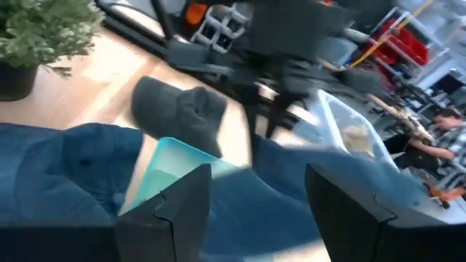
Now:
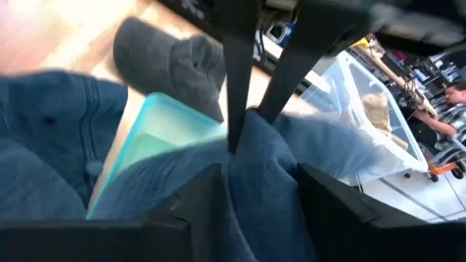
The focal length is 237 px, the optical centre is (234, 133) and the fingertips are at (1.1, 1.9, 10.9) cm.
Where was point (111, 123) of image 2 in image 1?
[130, 162]
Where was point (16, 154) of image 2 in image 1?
[68, 187]
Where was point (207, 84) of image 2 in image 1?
[208, 126]
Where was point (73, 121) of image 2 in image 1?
[103, 162]
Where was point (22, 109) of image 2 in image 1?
[68, 154]
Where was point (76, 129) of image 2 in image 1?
[105, 168]
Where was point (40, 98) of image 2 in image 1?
[80, 145]
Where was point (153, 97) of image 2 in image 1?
[164, 140]
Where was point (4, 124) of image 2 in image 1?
[56, 166]
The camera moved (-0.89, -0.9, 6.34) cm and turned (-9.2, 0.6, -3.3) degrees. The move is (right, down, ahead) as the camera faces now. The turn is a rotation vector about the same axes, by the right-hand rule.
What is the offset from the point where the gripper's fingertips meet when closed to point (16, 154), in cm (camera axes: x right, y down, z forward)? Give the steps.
Same point in image 1: (68, 187)
Lens distortion: small
Without the rotation = (68, 187) rotated by (9.2, -0.6, 3.3) degrees = (66, 139)
Shift in x = 66 - 16 = 50 px
Pixels from centre = 66 - 234 = -168 px
Depth = (focal length × move right - pixels from centre × move ahead) / shift = (237 × (-0.89) - (-168) × 6.34) / 50 = (-210.93 - (-1065.12)) / 50 = 854.19 / 50 = 17.1 cm
Right of the camera ≈ -16.0 cm
Down from the camera ≈ 1.6 cm
Offset = (right, down, depth) - fingertips = (-16.0, 1.6, 17.1) - (1.1, 1.9, 10.9) = (-17.1, -0.3, 6.2) cm
Between the fingers? no
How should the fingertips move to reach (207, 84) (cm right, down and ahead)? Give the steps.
Same point in image 1: (208, 126)
Lens distortion: small
Without the rotation = (208, 126) rotated by (9.2, -0.6, 3.3) degrees = (207, 86)
Shift in y = 86 - 84 = 2 px, too small to triangulate
Depth ≈ 34.8 cm
Right of the camera = (x - centre x) × depth / focal length = (207 - 234) × 34.8 / 237 = -4.0 cm
Down from the camera = (y - centre y) × depth / focal length = (84 - 133) × 34.8 / 237 = -7.2 cm
Offset = (right, down, depth) - fingertips = (-4.0, -7.2, 34.8) - (1.1, 1.9, 10.9) = (-5.1, -9.1, 23.9) cm
Between the fingers? no
